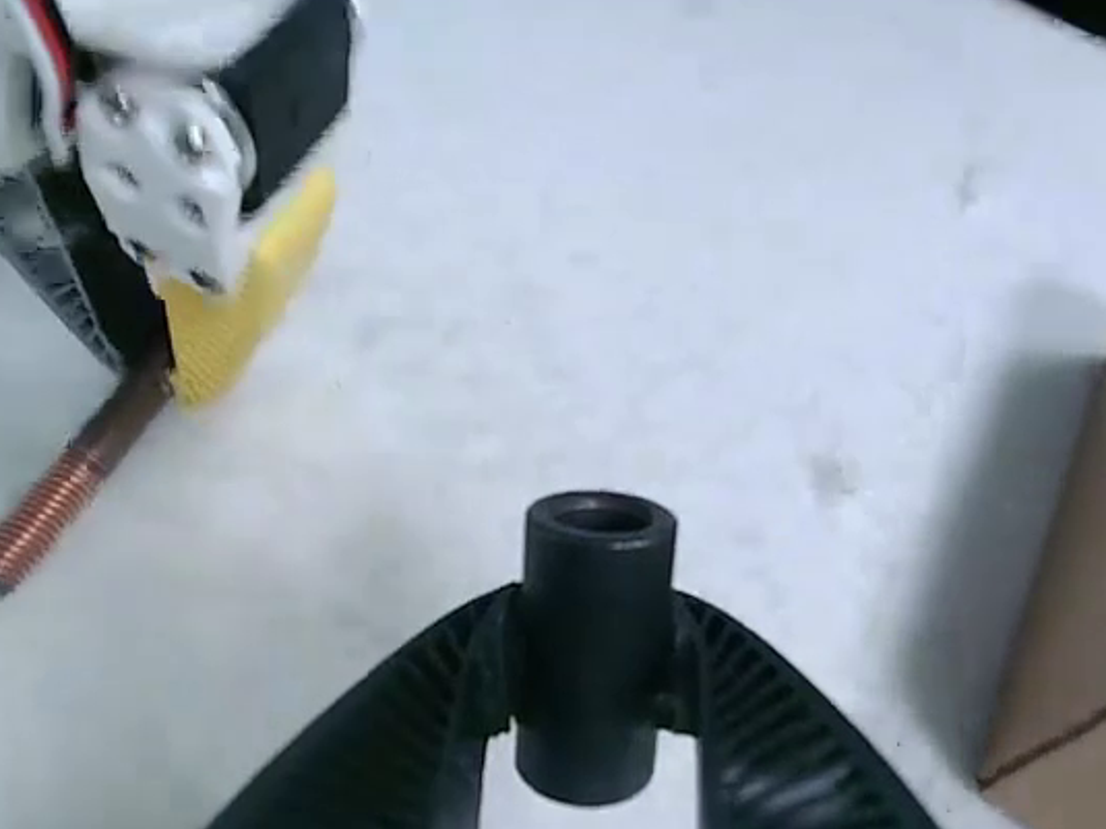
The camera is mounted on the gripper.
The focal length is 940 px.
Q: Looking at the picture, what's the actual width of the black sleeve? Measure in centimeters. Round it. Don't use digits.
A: Two centimetres.
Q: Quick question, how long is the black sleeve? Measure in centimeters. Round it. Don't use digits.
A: Four centimetres.
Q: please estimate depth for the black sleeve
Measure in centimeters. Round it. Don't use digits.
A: Eleven centimetres.
